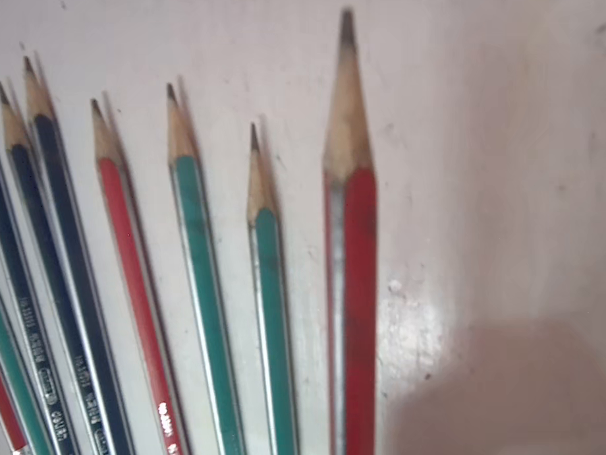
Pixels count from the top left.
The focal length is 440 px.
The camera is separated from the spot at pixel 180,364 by 14 centimeters.
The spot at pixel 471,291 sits 9 centimeters from the camera.
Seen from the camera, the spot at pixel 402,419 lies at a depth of 10 centimeters.
